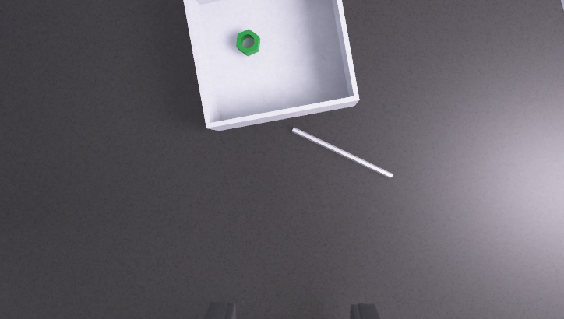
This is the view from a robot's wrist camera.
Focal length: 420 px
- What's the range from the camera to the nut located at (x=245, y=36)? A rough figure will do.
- The nut located at (x=245, y=36) sits about 31 cm away.
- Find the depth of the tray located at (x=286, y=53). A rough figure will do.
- Depth: 31 cm.
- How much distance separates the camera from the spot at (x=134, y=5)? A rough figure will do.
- 32 cm, roughly.
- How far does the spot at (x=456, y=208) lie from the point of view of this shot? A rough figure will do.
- Roughly 31 cm from the viewpoint.
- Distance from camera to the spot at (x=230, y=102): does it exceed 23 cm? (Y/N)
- Y
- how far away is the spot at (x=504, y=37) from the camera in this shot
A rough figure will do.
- 30 cm from the camera.
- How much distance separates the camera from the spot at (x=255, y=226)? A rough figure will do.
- Maybe 32 cm.
